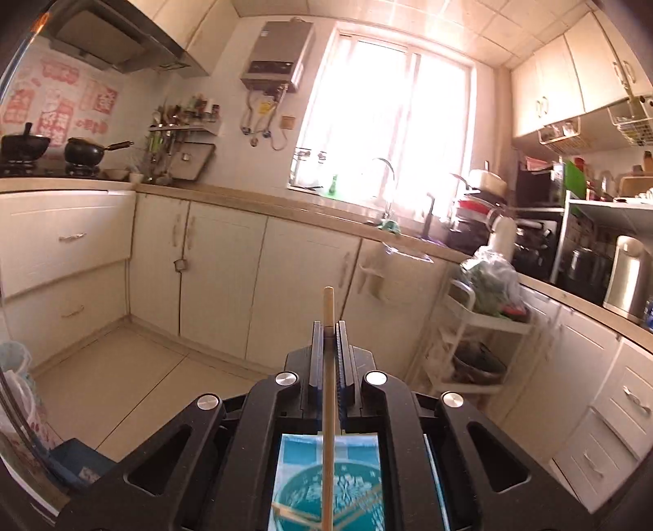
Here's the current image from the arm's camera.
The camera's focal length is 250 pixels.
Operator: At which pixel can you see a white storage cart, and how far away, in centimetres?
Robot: x=482, y=339, 91 cm
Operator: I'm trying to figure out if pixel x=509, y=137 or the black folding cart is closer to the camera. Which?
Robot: I can't answer that: there isn't a black folding cart in the photo.
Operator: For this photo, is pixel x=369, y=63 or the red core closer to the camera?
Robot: I'd need a view that shows the red core, and this one doesn't.
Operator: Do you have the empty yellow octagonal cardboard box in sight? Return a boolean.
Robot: False
